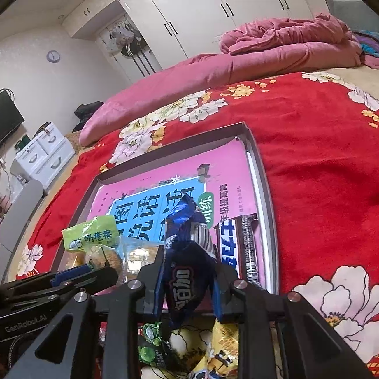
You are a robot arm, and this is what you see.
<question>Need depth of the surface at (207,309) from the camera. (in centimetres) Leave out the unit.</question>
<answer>9.8</answer>
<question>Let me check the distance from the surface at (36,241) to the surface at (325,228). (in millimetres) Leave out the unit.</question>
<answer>604</answer>
